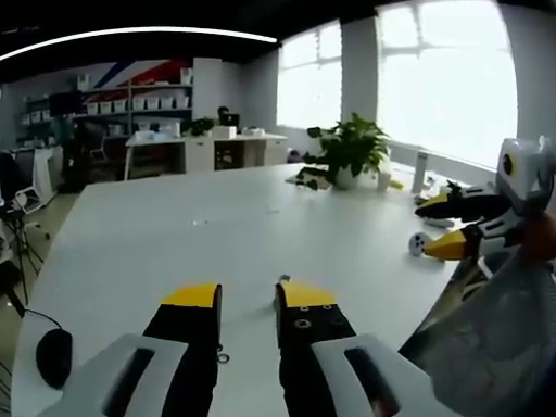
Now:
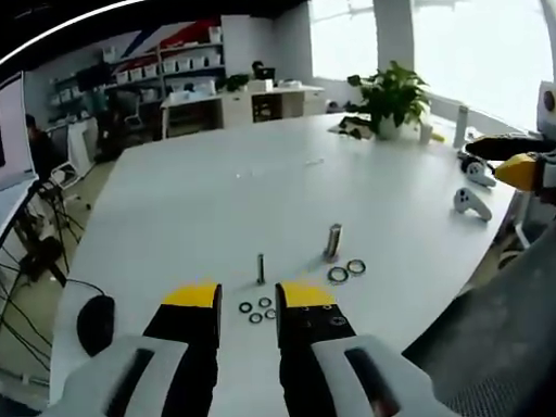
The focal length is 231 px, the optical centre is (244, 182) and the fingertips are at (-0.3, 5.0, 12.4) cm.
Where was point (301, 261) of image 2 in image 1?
[255, 307]
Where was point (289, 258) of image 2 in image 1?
[244, 304]
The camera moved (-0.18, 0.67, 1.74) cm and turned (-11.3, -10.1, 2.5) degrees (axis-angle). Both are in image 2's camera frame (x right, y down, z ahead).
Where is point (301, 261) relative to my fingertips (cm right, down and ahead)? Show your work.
Same point in image 1: (255, 307)
Lens distortion: too large to triangulate
Depth by eye ~ 35.9 cm
Right of the camera ~ 9.4 cm
Down from the camera ~ 13.0 cm
From the fingertips = (right, down, depth) - fingertips = (9.4, 13.0, 35.9) - (-0.3, 5.0, 12.4) = (9.7, 8.0, 23.5) cm
If I closed now, would that point be between the fingertips? no
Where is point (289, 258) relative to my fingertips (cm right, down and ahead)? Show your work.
Same point in image 1: (244, 304)
Lens distortion: too large to triangulate
Depth by eye ~ 36.8 cm
Right of the camera ~ 7.5 cm
Down from the camera ~ 12.8 cm
From the fingertips = (right, down, depth) - fingertips = (7.5, 12.8, 36.8) - (-0.3, 5.0, 12.4) = (7.8, 7.8, 24.4) cm
If I closed now, would that point be between the fingertips? no
